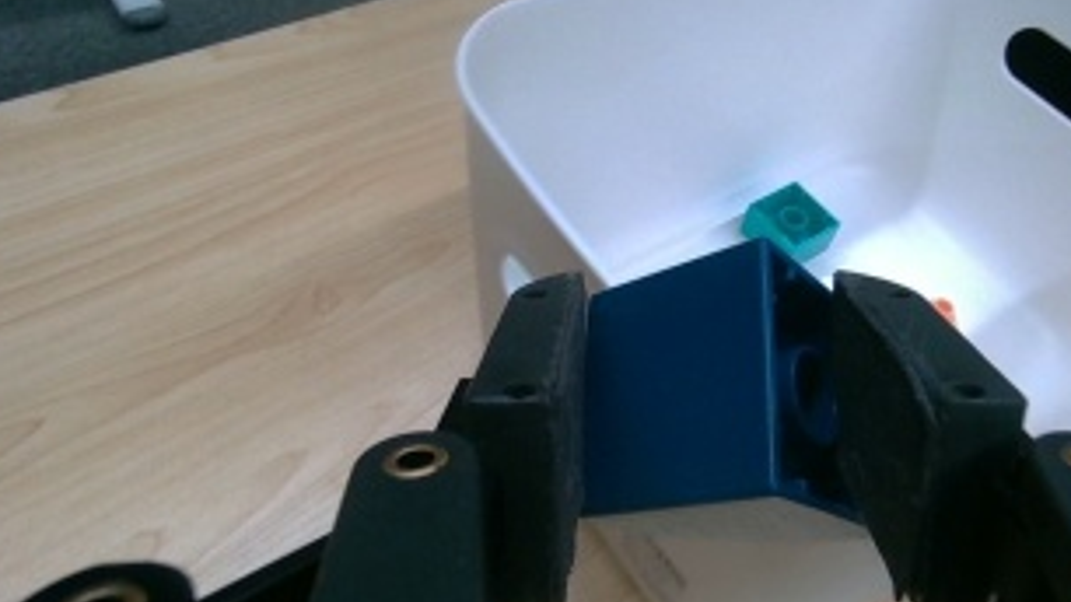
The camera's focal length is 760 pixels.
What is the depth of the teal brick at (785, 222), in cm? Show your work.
True span ~ 3.5 cm
Endpoints: (764, 200), (818, 255)
Apparent span = sqrt((818 - 764)**2 + (255 - 200)**2) = 77 px
Depth = focal length * true span / apparent span = 760 * 3.5 / 77 = 34.5 cm
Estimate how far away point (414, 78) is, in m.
0.403
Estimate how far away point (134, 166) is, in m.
0.342
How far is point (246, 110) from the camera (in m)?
0.372
